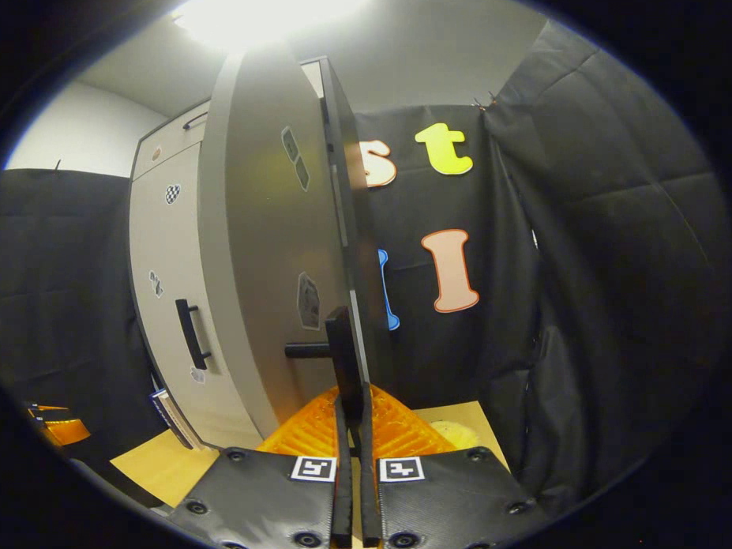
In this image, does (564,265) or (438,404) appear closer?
(564,265)

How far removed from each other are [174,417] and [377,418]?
0.81m

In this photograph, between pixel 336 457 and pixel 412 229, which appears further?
pixel 412 229

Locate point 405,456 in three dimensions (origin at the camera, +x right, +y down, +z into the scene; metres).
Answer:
(0.014, 0.072, 0.066)

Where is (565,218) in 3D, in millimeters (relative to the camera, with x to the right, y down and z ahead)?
(590, -190, 562)

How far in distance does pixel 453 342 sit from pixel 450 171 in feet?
2.38

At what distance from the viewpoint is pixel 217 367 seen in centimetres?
37.6

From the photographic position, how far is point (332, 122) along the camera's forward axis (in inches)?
12.27

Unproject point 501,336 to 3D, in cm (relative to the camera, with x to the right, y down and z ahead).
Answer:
(52.1, 26.5, 85.3)

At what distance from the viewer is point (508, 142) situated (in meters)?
0.73

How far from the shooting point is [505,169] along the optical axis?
32.16 inches

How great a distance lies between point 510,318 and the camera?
2.761 ft

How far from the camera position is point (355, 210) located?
12.76 inches

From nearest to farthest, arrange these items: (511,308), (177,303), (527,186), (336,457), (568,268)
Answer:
(336,457)
(177,303)
(568,268)
(527,186)
(511,308)

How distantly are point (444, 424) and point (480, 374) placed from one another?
1.341 ft

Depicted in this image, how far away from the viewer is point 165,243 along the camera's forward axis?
0.37 metres

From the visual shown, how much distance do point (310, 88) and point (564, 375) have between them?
3.720 ft

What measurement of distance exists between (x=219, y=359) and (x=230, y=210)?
401mm

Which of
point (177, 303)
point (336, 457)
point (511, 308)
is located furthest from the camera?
point (511, 308)

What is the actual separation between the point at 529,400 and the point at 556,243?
2.275 feet

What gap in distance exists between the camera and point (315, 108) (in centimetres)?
27.6

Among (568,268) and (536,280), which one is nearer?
(568,268)

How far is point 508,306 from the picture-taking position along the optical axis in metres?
0.85
